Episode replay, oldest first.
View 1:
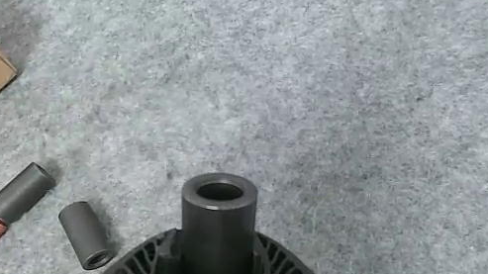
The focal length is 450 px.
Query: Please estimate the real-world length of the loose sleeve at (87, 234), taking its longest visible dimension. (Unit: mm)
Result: 37 millimetres.
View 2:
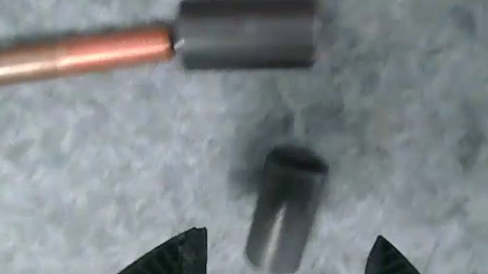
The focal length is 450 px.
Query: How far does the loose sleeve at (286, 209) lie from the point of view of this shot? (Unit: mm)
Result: 127 millimetres.
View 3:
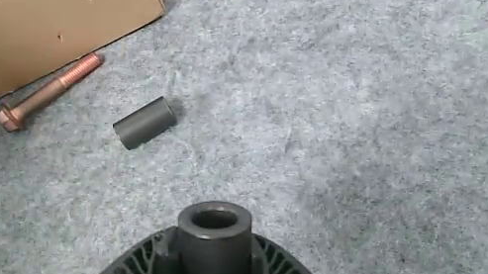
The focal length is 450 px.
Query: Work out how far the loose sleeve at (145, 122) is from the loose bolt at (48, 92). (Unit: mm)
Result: 78 millimetres.
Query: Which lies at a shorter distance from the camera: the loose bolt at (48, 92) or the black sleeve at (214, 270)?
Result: The black sleeve.
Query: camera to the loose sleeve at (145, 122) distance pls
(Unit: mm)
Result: 257 millimetres.
